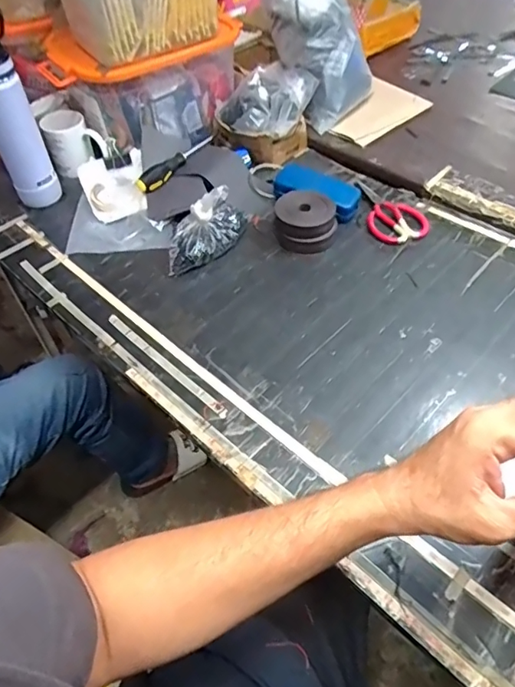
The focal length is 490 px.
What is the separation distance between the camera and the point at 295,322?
0.710m

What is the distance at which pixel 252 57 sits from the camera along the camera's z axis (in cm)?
108.1

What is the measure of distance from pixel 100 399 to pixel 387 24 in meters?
1.110

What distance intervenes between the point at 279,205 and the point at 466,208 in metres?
0.329

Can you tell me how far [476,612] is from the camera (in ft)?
1.539

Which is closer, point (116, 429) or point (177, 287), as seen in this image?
point (177, 287)

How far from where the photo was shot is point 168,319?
2.348ft

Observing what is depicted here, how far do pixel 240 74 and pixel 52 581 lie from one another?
97.5cm

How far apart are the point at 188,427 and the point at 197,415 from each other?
0.066 feet

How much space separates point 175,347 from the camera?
684 mm

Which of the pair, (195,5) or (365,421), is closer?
(365,421)

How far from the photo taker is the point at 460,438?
0.330 metres

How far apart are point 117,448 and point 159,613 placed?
2.704 ft

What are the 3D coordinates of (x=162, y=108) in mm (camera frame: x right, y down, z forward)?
(-176, -437, 918)

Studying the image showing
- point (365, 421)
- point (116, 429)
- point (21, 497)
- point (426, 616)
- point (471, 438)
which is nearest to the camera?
point (471, 438)

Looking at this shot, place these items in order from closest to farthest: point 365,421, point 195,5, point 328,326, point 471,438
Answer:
point 471,438 → point 365,421 → point 328,326 → point 195,5

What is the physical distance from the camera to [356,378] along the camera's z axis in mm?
646

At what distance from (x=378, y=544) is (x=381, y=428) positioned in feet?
0.459

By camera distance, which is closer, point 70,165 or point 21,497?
point 70,165

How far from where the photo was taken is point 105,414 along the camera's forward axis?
40.04 inches

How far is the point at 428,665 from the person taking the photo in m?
1.068

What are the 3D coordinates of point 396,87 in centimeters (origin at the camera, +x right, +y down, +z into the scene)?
(30.0, -55.4, 106.5)

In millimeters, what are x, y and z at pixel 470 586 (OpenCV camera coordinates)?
(209, 239, 483)
